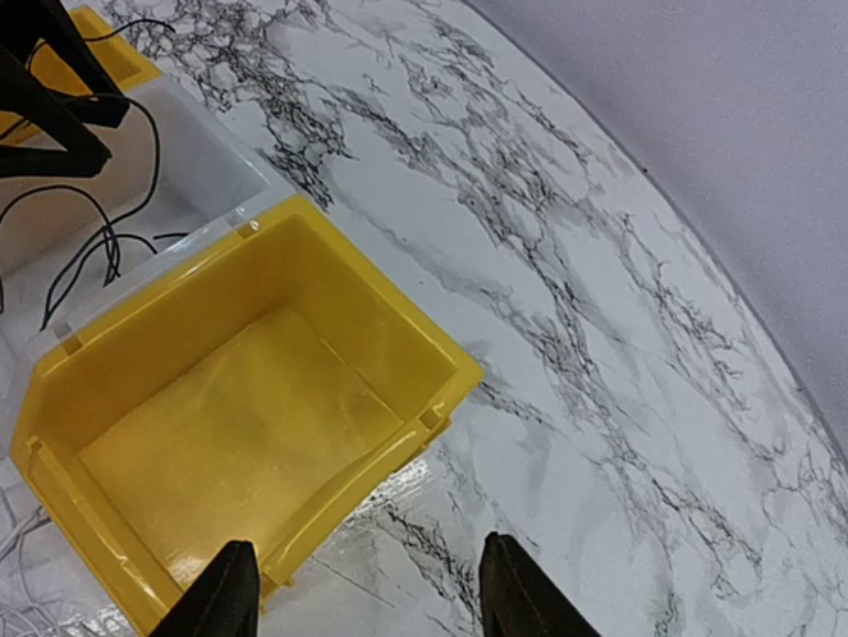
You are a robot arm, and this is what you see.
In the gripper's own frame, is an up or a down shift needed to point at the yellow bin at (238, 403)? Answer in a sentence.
Shift down.
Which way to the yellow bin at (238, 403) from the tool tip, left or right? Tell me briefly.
Left!
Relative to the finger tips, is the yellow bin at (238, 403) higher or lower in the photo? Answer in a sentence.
The yellow bin at (238, 403) is higher in the photo.
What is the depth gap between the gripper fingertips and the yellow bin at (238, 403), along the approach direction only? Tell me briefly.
15.1 cm in the pointing direction.
